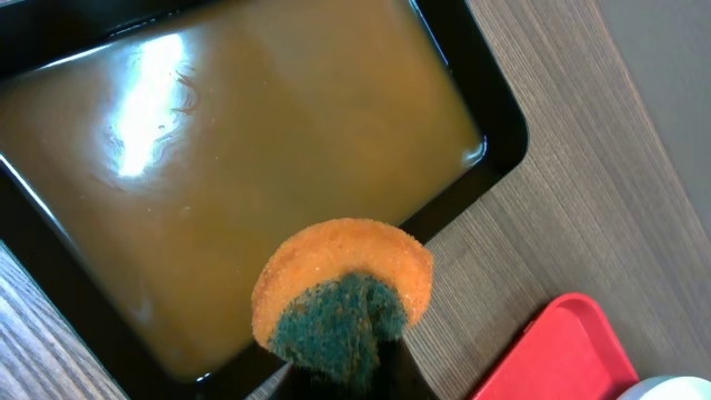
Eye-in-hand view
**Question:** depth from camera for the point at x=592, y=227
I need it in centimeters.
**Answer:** 32.9 cm

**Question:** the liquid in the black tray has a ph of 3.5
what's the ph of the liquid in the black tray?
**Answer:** the liquid in the black tray has a ph of 3.5.

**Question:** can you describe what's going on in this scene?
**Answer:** a gripper is holding an orange and dark green sponge over the edge of a black tray with a shiny brown surface inside. the tray is on a wood-look table. a red tray-like item and part of something white are in the bottom right corner.

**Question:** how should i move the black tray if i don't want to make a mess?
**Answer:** keep it level and go slowly

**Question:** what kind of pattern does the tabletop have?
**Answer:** streaky wood grain

